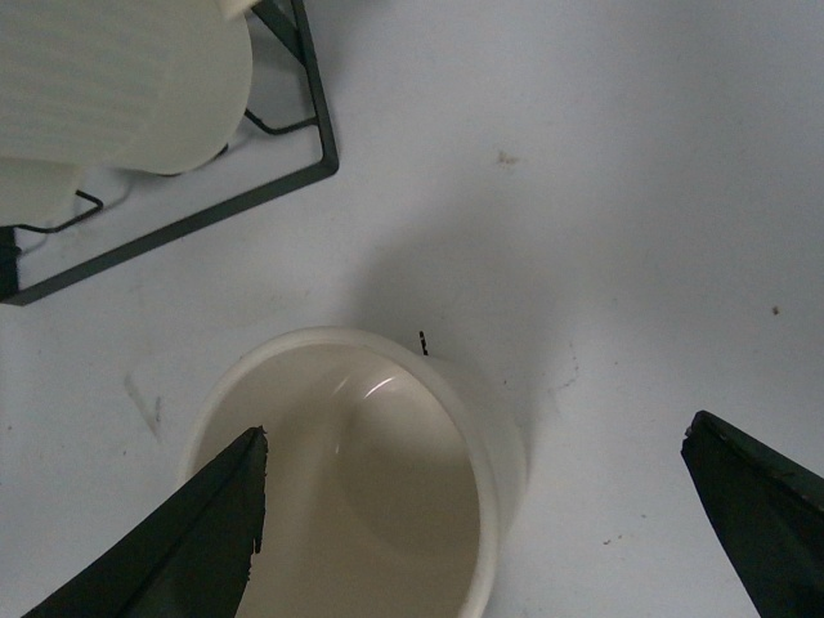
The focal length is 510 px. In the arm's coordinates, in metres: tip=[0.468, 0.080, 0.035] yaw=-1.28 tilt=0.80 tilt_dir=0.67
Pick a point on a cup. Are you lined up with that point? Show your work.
Cup: at (395, 469)
Where the gripper would land if lowered straight down: (529, 428)
Gap right in the picture ≈ -0.057 m
Gap up in the picture ≈ -0.019 m
Picture right, in the arm's axes = (cos(yaw), sin(yaw)) = (cos(-1.28), sin(-1.28)) = (0.287, -0.958)
Picture up, in the arm's axes = (-sin(yaw), cos(yaw)) = (0.958, 0.287)
Move = gap right * picture right + gap up * picture up = -0.057 * (0.287, -0.958) + (-0.019) * (0.958, 0.287) = (-0.035, 0.049) m
Target = tip + move = (0.468, 0.080) + (-0.035, 0.049) = (0.433, 0.129) m
Length of the move = sqrt((-0.035)^2 + 0.049^2) = 0.060 m
Lined up (within 0.02 m)? 0.060 >= 0.02, so no
